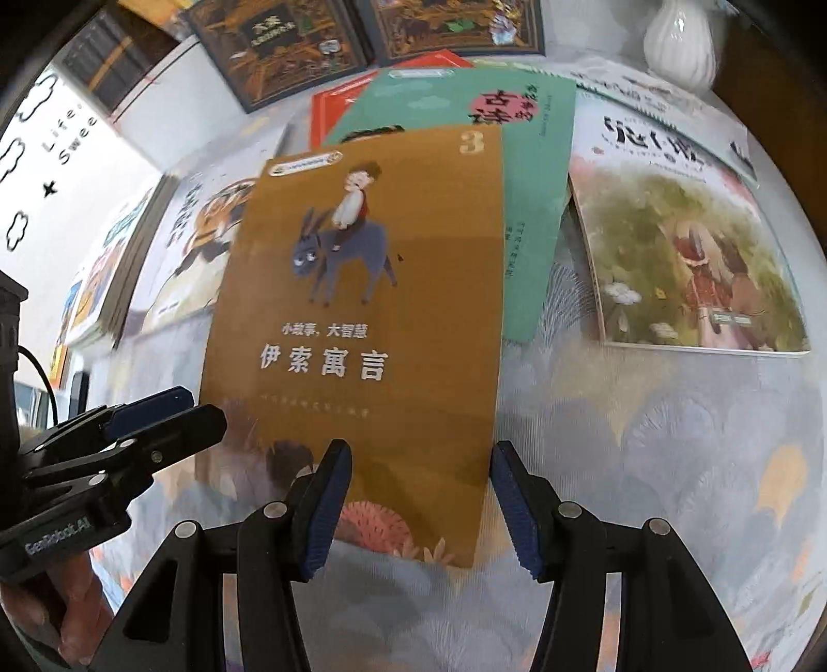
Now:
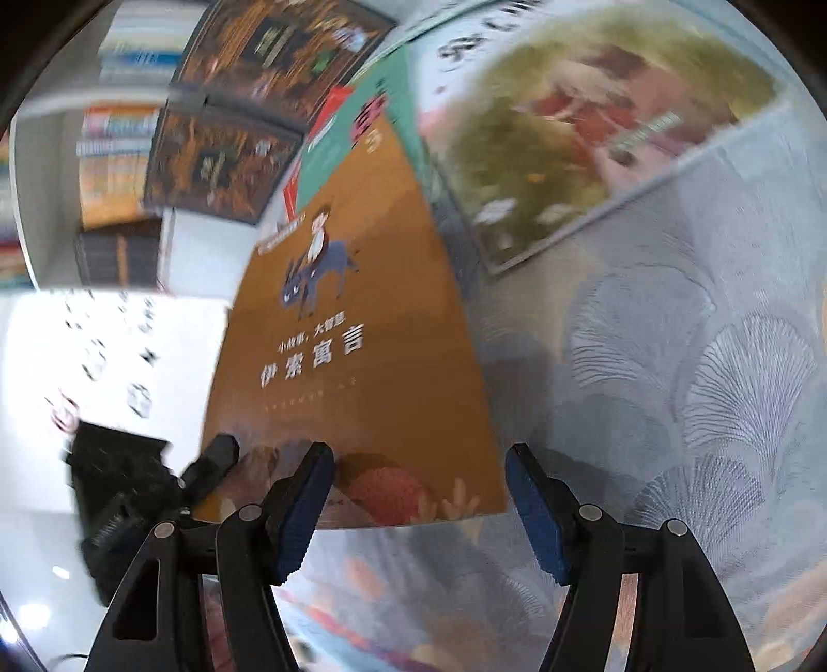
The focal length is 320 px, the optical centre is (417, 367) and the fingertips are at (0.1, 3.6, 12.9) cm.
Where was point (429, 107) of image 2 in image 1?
[583, 155]
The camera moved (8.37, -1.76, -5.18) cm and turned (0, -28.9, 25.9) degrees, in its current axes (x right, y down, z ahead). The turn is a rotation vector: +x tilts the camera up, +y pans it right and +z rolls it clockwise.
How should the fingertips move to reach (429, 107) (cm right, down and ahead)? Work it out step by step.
Match in image 1: (583, 155)
Lens distortion: too large to triangulate
Depth by eye ≈ 14.4 cm
Right of the camera ≈ 0.7 cm
Down from the camera ≈ -15.5 cm
From the fingertips = (right, down, depth) − fingertips = (0.7, -15.5, 14.4) − (0.1, 3.6, 12.9) = (0.6, -19.1, 1.5) cm
Would closing now pinch that exact spot? no
